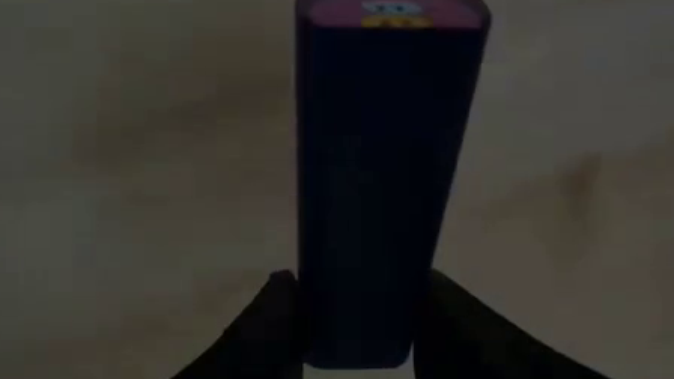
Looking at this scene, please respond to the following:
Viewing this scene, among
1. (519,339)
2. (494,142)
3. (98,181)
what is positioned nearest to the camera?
(519,339)

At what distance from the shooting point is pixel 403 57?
0.205ft

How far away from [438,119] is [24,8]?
11.6 cm

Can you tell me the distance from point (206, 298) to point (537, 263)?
0.117 metres

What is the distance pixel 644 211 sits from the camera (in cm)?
17.9

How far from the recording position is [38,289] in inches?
5.71

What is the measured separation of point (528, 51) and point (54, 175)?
146 millimetres

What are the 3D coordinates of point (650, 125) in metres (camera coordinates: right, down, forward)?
(0.106, -0.021, 0.168)

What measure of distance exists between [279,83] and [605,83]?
0.344 ft

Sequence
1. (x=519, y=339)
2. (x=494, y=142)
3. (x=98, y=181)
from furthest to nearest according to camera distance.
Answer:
(x=494, y=142)
(x=98, y=181)
(x=519, y=339)

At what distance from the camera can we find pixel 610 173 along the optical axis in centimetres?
17.1

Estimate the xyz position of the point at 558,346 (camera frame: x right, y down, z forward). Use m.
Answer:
(0.086, 0.061, 0.190)

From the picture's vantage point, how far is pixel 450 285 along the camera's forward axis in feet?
0.309

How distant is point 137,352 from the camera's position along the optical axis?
158mm

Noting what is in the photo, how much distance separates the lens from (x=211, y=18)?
0.435ft

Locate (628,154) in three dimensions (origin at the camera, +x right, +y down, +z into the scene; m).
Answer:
(0.099, -0.012, 0.170)

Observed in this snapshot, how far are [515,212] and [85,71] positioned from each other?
0.462 feet

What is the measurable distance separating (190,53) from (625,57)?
13.5 centimetres

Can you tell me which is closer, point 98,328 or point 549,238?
point 98,328

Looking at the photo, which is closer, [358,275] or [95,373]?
[358,275]

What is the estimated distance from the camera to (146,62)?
0.435 ft

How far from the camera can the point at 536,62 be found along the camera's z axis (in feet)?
0.505

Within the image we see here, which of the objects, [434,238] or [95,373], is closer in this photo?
[434,238]
